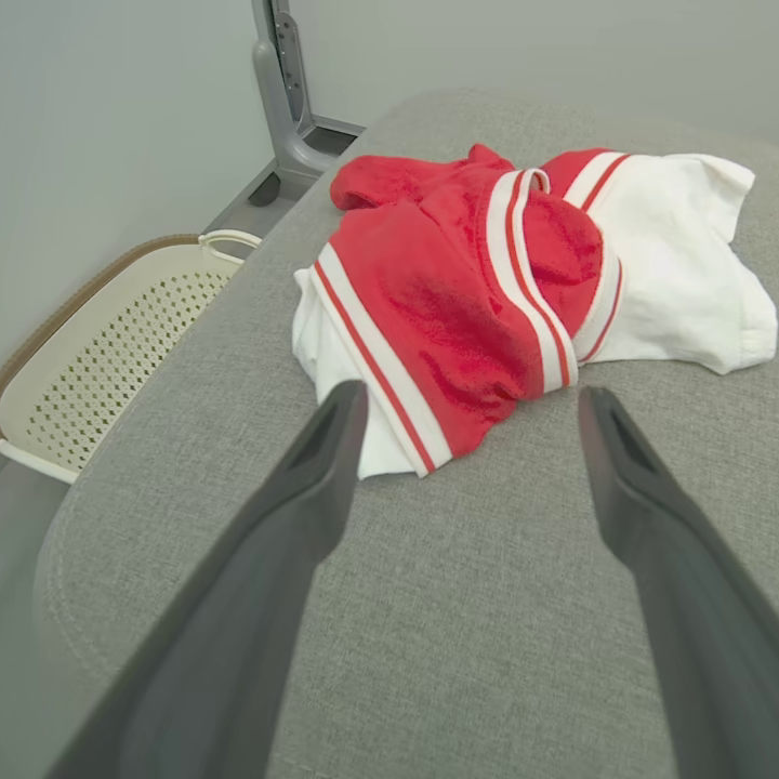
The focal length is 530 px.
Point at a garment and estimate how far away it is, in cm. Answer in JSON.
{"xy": [503, 274], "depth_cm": 23.5}
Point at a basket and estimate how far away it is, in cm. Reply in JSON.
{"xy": [65, 385], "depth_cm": 55.1}
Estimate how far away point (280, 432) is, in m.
0.243
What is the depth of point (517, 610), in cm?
20.4
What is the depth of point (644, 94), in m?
0.743
